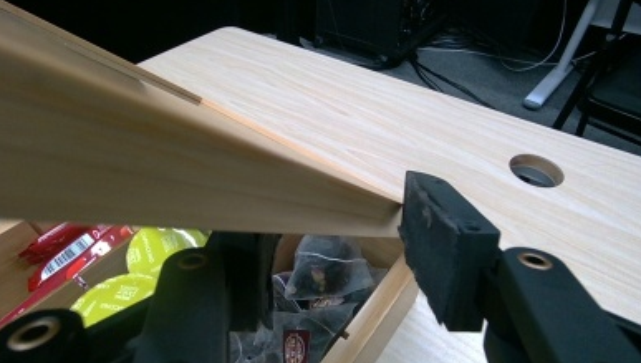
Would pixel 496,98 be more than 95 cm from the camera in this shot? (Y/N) Y
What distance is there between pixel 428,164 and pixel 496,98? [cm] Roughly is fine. They're about 149 cm apart.
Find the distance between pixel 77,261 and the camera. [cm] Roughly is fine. About 22 cm from the camera.
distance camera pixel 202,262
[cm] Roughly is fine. Depth: 7 cm.
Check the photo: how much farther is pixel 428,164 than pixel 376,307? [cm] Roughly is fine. Depth difference is 19 cm.
